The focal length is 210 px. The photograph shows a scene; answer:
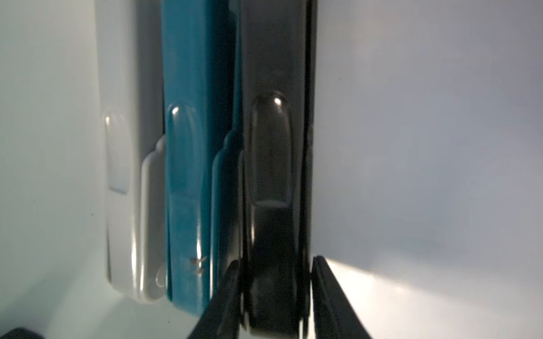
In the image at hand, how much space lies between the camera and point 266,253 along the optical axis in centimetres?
7.0

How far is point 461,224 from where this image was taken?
0.286 ft

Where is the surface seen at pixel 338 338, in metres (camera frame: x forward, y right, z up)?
(0.053, 0.016, -0.038)

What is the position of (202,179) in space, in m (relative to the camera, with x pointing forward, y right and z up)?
(0.076, -0.025, -0.003)

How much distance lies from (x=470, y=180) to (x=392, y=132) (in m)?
0.032

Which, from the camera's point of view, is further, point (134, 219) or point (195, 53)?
point (134, 219)

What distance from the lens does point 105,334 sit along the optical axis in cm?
12.7

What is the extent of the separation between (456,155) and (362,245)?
5.1 centimetres

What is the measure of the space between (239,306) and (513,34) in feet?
0.420

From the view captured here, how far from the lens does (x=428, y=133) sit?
0.084 meters

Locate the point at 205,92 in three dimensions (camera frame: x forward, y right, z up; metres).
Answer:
(0.068, -0.022, 0.024)

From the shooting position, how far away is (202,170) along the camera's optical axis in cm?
7.5

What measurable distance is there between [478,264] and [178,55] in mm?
134

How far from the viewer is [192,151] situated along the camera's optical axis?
7.5 centimetres

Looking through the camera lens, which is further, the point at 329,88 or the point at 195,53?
the point at 329,88

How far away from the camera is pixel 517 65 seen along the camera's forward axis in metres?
0.073

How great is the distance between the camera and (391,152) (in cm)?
8.9

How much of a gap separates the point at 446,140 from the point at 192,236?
0.103 metres

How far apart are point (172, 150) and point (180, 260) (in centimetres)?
4.0

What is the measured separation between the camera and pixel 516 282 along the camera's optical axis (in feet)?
0.281
